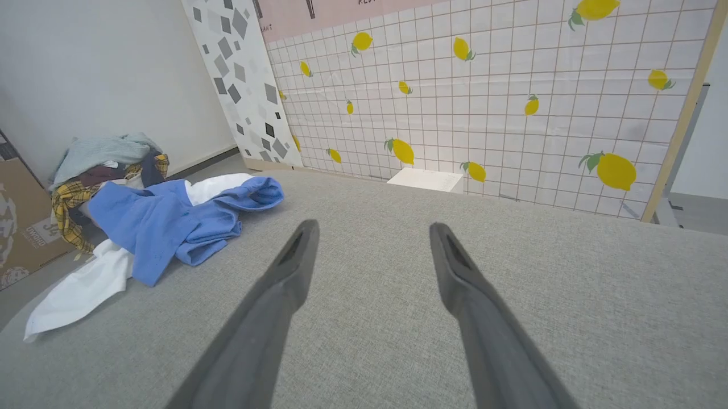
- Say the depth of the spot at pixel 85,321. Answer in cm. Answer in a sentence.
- It's 29.7 cm away.
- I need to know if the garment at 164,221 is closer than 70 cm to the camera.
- yep
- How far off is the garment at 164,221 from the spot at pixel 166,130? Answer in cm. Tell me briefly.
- Best guess: 178.2 cm.
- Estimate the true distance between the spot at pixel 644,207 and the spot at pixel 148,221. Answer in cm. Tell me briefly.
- roughly 102.1 cm
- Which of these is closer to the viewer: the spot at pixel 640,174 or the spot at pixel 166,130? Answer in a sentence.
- The spot at pixel 640,174 is the nearer one.
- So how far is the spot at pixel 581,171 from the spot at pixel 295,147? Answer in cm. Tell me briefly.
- roughly 113.0 cm
